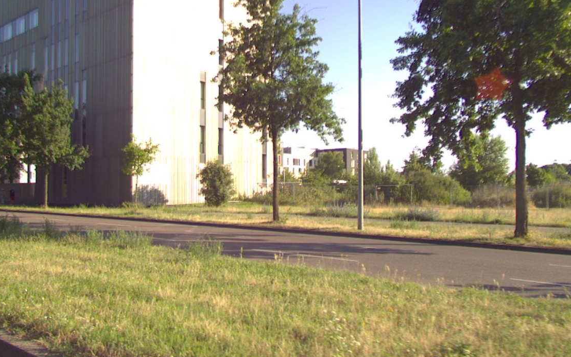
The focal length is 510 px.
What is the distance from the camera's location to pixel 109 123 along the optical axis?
41.6 m

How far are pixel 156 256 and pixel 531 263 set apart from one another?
28.6 feet

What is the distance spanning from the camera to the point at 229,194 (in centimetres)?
4104

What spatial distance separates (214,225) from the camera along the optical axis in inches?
897

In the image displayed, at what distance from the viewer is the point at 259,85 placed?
20.8 meters

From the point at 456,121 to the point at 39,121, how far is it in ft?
88.2

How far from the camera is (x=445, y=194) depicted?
44024 mm

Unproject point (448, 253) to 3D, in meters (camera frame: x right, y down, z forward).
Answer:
(4.34, 1.97, 14.34)

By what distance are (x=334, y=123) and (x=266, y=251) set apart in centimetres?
907

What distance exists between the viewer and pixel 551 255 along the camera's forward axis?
14510 mm

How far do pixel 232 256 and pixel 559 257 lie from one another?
8.60 m

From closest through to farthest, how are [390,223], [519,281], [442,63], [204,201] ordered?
[519,281], [442,63], [390,223], [204,201]

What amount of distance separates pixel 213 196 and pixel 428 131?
23802 mm

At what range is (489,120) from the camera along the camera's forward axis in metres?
18.4

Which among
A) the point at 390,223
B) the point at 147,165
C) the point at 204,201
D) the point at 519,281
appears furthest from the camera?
the point at 204,201

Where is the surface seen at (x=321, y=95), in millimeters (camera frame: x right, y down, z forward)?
(1369, -3201, 20671)

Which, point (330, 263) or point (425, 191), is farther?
point (425, 191)

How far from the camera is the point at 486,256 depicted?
45.5ft

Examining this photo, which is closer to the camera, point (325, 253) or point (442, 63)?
point (325, 253)

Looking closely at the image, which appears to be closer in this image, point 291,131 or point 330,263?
point 330,263

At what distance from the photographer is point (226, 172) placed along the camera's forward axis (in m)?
40.7

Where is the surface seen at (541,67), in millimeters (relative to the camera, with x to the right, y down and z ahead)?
(7240, -3083, 15449)

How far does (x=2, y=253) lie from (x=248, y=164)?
4153 cm
